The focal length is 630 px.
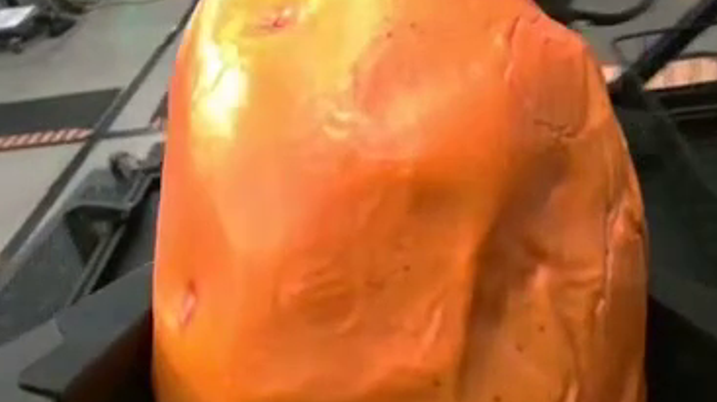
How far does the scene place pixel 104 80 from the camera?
3632 millimetres

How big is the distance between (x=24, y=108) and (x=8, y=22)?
4.745ft

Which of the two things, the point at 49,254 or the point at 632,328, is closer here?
the point at 632,328

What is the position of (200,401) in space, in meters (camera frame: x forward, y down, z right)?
(0.070, 0.022, -0.017)

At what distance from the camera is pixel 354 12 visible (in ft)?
0.235

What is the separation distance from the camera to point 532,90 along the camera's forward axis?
0.237 ft

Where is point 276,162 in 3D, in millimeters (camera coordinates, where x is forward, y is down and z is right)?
(68, -4, -9)

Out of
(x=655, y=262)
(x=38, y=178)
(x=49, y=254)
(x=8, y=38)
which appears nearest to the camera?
(x=655, y=262)

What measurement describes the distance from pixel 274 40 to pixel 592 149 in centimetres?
4.0

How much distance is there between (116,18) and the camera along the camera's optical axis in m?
4.630

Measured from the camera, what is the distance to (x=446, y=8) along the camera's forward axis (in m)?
0.073

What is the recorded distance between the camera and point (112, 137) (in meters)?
3.014

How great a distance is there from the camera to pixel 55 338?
0.238ft

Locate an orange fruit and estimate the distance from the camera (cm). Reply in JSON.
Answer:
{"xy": [389, 219], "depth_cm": 6.6}

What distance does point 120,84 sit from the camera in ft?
11.591

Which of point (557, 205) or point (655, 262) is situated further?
point (655, 262)
